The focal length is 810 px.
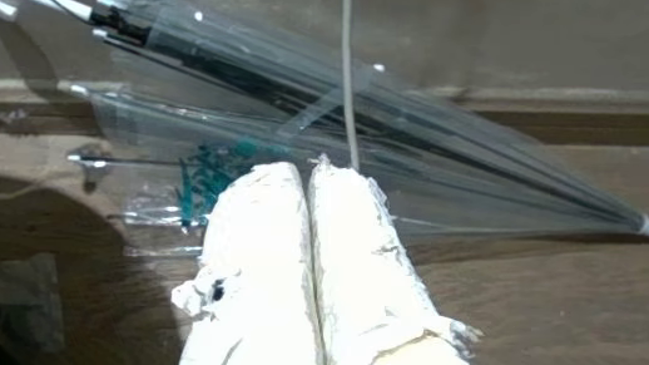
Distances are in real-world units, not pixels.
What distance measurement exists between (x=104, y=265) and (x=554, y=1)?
47.7cm

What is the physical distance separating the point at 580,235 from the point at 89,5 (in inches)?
20.38

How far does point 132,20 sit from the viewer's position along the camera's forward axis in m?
0.678

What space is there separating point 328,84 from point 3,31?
1.018 feet

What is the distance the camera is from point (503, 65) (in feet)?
2.629

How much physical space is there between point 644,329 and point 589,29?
282 mm

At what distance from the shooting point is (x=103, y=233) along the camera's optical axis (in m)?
0.797

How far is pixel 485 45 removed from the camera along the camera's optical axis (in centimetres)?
77.4

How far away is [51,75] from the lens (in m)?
0.800

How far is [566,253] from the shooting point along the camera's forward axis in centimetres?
81.4

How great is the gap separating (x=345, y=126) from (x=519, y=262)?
22.8cm

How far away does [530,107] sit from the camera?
0.846m

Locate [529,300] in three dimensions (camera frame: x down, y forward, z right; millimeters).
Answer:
(115, 792, 194)

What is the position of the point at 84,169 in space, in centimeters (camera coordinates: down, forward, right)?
(-1.2, 82.8, -25.2)

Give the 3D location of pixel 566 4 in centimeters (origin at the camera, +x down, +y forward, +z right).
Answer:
(-14.9, 72.3, 20.3)

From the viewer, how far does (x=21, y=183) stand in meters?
0.821

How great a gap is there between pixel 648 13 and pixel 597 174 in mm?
195

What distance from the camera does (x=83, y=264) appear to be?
0.781 metres
